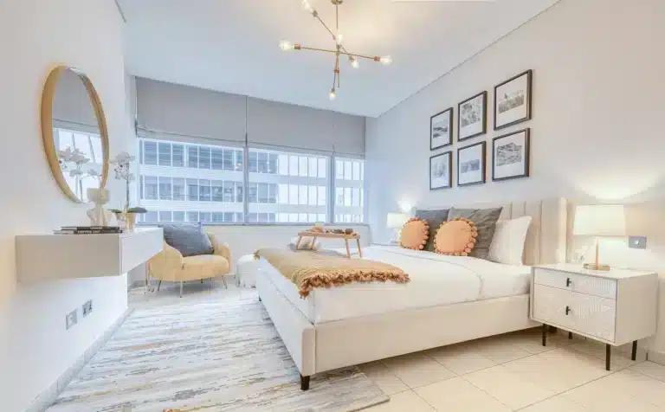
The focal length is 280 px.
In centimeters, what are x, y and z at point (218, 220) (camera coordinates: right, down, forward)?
(-190, 24, 477)

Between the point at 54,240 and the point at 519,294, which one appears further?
the point at 519,294

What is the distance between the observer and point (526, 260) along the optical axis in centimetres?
268

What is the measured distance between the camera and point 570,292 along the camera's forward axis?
2.01 metres

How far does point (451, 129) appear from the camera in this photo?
362 centimetres

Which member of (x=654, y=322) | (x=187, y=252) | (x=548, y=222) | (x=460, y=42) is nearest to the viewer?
(x=654, y=322)

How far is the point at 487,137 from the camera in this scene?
124 inches

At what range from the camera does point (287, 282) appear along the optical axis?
1971mm

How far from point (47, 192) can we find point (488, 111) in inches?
148

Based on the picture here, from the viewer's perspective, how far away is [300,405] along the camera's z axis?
4.89 feet

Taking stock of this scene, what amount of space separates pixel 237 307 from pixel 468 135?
3.26 meters

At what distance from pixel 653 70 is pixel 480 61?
5.07 ft

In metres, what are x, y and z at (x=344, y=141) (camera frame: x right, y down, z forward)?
(0.23, -1.27, 5.59)

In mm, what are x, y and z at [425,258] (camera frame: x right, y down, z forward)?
(864, 487, 2646)

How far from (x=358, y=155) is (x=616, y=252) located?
13.7 feet

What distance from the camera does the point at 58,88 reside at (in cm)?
165

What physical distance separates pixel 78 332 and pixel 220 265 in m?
1.75

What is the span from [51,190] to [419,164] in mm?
3945

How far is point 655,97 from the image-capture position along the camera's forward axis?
1.94 metres

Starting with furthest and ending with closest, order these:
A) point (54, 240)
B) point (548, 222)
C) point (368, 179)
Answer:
point (368, 179)
point (548, 222)
point (54, 240)

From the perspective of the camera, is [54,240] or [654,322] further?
[654,322]

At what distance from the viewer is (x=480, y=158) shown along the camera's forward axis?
10.6ft
